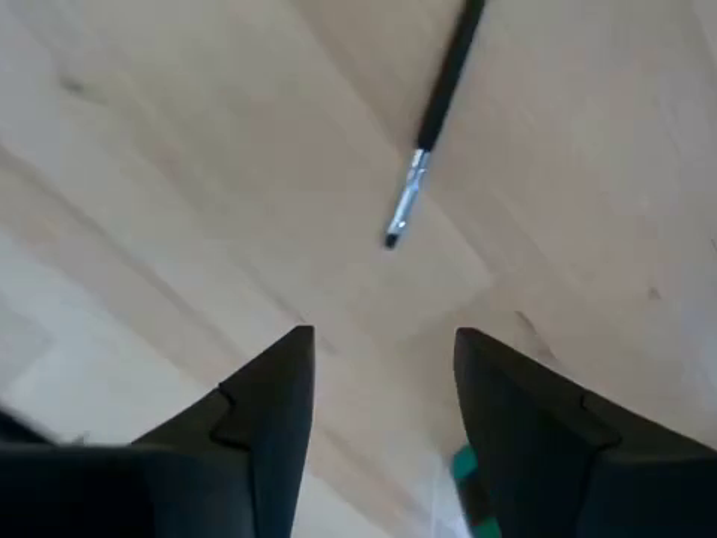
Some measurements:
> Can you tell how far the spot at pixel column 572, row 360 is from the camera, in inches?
8.2 inches.
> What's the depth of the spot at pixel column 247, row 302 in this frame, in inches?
7.1 inches.
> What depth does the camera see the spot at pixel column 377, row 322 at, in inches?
7.4 inches.
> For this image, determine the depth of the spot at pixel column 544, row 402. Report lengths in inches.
2.8 inches.
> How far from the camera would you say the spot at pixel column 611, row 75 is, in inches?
6.1 inches.
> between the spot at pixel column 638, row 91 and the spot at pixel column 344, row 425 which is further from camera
The spot at pixel column 344, row 425.
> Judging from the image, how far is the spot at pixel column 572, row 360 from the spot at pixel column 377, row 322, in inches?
3.4 inches.
